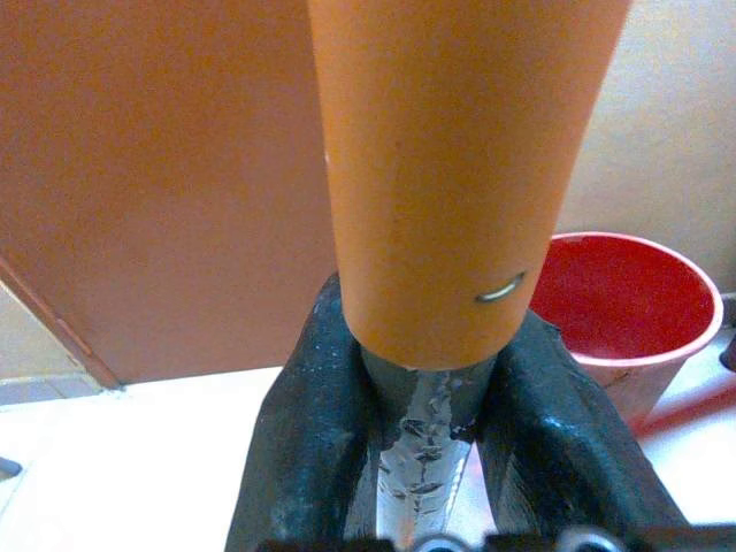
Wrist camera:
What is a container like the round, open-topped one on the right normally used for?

An open container like that is normally used for holding things, such as water or rubbish.

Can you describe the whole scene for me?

A gripper with two dark fingers is holding an upright object with a thick orange upper part and a shiny, silvery part below it. Behind it are a white floor, a brown door-like panel and a pale wall. An open, round container stands on the floor to the right.

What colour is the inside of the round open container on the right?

The inside of the container is red.

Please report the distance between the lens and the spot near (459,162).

0.051 m

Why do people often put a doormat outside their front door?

It lets people wipe their shoes so that less dirt gets carried indoors.

